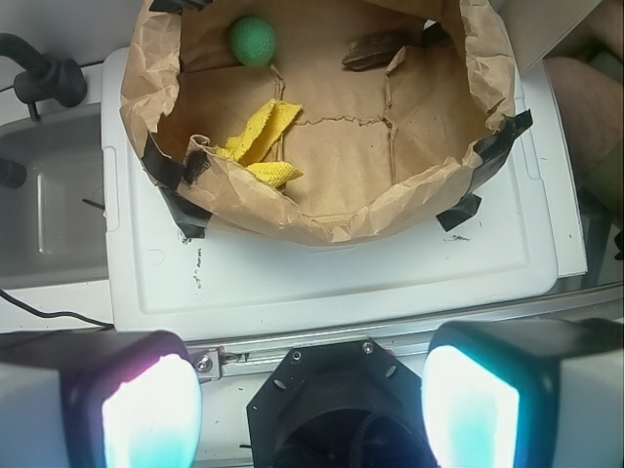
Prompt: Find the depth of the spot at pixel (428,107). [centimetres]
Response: Close to 29.2 centimetres.

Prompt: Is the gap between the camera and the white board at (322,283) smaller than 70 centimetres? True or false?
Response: True.

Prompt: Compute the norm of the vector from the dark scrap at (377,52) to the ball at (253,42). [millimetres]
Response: approx 112 millimetres

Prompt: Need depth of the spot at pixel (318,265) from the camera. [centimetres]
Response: Close to 29.1 centimetres.

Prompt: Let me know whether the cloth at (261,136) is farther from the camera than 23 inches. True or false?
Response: False.

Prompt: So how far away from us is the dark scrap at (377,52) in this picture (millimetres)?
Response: 284 millimetres or so.

